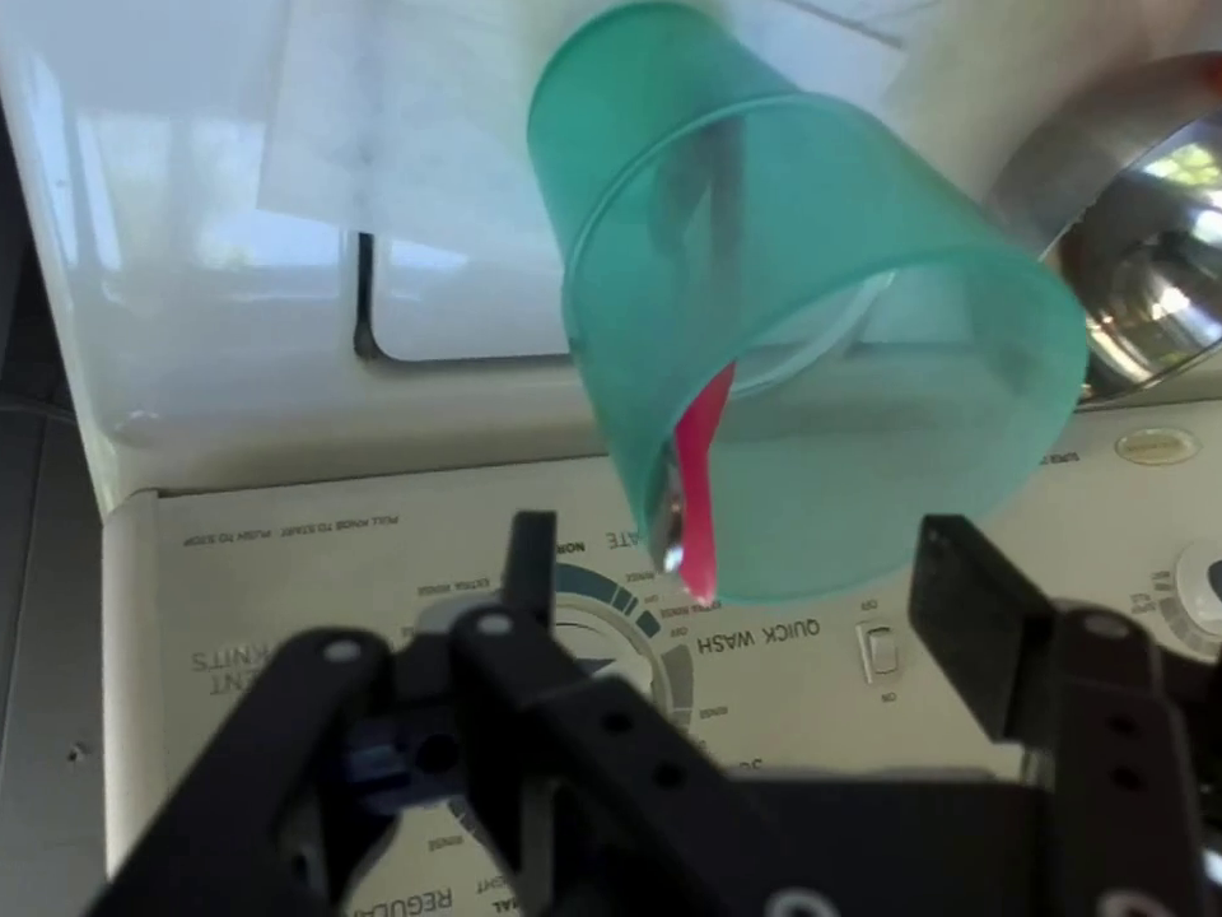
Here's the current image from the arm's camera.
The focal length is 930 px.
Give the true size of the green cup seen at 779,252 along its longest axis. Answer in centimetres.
14.7 centimetres
